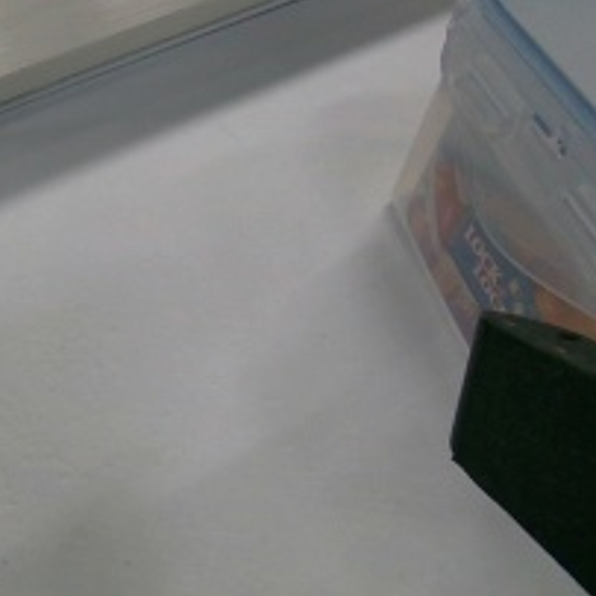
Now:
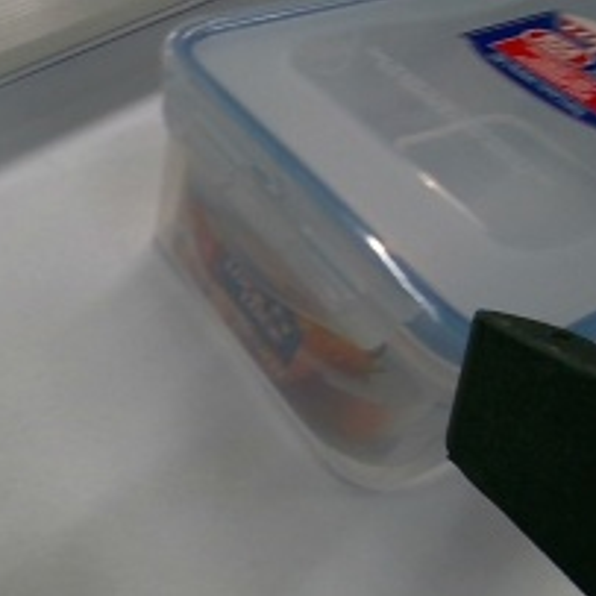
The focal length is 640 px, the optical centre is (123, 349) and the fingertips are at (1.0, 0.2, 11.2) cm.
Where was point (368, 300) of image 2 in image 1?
out of view
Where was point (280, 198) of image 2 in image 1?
[559, 151]
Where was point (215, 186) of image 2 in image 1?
[481, 138]
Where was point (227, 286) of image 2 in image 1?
[460, 256]
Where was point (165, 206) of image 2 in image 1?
[411, 166]
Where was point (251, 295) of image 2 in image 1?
[486, 267]
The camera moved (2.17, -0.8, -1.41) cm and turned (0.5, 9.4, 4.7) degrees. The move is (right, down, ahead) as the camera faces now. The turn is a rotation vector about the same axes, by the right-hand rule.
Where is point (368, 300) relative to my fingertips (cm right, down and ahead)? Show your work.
In image 1: out of view, so can't triangulate
Depth by eye ≈ 14.1 cm
Right of the camera = (x - centre x) × depth / focal length = (368 - 123) × 14.1 / 640 = 5.4 cm
Down from the camera = (y - centre y) × depth / focal length = (300 - 349) × 14.1 / 640 = -1.1 cm
Offset = (right, down, depth) - fingertips = (5.4, -1.1, 14.1) - (1.0, 0.2, 11.2) = (4.4, -1.3, 2.9) cm
Would closing now pinch that exact spot? no
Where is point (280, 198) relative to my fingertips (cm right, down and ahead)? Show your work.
In image 1: (559, 151)
Lens distortion: small
Corrected for the turn = (559, 151) rotated by (-0.5, -9.4, -4.7) degrees = (404, 146)
Parallax in x = 404 - 280 = 124 px
Pixels from centre = 404 - 123 = 281 px
Depth = (focal length × move right - pixels from centre × move ahead) / parallax = (640 × 2.17 - 281 × (-1.41)) / 124 = (1388.8 - (-396.21)) / 124 = 1785.01 / 124 = 14.4 cm
Right of the camera = (x - centre x) × depth / focal length = (280 - 123) × 14.4 / 640 = 3.5 cm
Down from the camera = (y - centre y) × depth / focal length = (198 - 349) × 14.4 / 640 = -3.4 cm
Offset = (right, down, depth) - fingertips = (3.5, -3.4, 14.4) - (1.0, 0.2, 11.2) = (2.5, -3.6, 3.2) cm
Would closing now pinch that exact spot? no
